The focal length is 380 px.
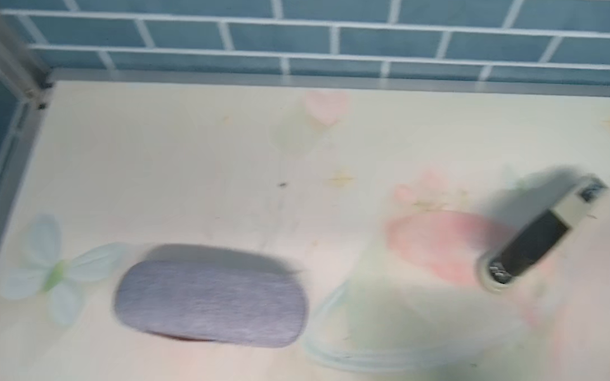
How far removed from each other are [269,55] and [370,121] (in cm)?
14.3

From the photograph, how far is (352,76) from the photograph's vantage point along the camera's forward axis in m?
0.488

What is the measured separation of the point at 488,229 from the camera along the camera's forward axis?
0.362m

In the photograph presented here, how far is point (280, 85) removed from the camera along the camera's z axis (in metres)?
0.480

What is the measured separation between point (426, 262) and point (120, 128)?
353mm

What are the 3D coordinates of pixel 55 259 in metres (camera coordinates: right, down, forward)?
(-0.232, 0.064, 0.378)

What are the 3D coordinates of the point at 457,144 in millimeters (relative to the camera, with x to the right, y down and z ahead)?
(171, -45, 413)

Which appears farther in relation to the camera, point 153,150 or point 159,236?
point 153,150

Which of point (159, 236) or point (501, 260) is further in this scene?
point (159, 236)

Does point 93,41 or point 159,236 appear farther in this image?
point 93,41

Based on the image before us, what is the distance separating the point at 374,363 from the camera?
1.015 ft

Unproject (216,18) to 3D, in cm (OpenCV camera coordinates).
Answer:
(-9.1, -16.7, 44.7)

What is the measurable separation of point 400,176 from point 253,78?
0.215 meters

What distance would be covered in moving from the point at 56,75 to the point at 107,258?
0.254m

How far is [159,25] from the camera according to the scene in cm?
46.3

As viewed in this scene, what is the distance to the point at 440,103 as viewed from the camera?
44.1cm

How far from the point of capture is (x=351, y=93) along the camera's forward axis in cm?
45.4

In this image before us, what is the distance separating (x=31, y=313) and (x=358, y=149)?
0.342 metres

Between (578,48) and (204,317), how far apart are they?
1.563 ft

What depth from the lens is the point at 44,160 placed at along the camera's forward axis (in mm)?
433

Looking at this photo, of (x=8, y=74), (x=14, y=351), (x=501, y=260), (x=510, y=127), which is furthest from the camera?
(x=8, y=74)

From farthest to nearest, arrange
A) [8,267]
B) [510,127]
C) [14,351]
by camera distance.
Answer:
[510,127], [8,267], [14,351]

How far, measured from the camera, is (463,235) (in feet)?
1.186
